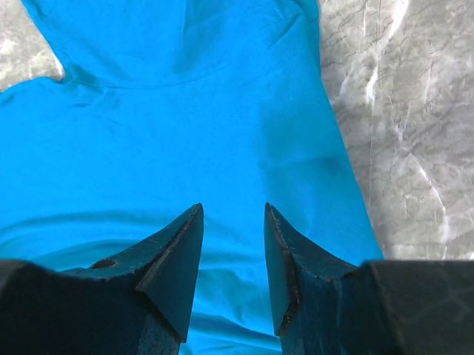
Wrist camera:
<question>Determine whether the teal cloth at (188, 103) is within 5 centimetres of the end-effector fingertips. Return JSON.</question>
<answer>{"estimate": false}</answer>
